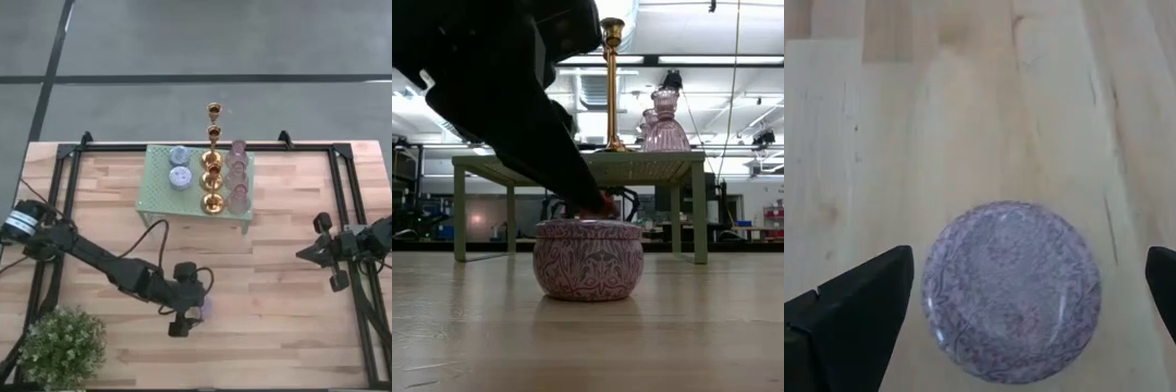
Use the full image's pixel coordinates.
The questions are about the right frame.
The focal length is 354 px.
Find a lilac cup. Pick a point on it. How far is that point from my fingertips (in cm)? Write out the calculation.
Where the fingertips would meet: pixel (1033, 261), depth ~ 11.0 cm
Lilac cup: pixel (1012, 288), depth ~ 11.7 cm
Forward = object depth - fingertip depth = 11.7 - 11.0 = 0.7 cm
Right of the fingertips ~ -0.6 cm
Down from the fingertips ~ 1.1 cm
Total distance = sqrt(forward**2 + right**2 + down**2) = sqrt(0.7**2 + (-0.6)**2 + 1.1**2) = 1.4 cm
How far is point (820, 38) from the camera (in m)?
0.202
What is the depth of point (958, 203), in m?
0.170
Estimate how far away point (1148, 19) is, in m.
0.220
